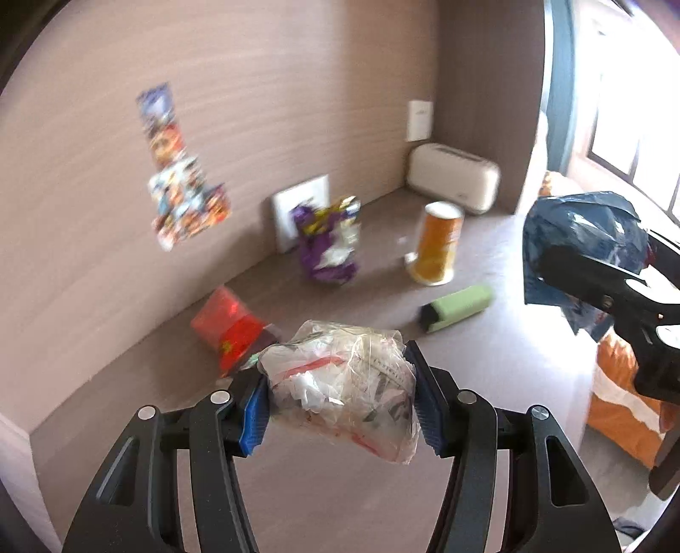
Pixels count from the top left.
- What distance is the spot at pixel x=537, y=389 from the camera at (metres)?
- Its depth is about 0.194 m.
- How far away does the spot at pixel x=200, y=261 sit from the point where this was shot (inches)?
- Its depth is about 10.5 in.
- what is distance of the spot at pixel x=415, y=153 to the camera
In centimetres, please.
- Looks like 44.7 cm.
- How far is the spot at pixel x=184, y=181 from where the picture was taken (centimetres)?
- Roughly 20.8 cm from the viewpoint.
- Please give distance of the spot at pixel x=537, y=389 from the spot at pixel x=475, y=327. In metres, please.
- Best guess: 0.102 m.
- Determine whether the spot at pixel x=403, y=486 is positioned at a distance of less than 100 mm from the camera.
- No.
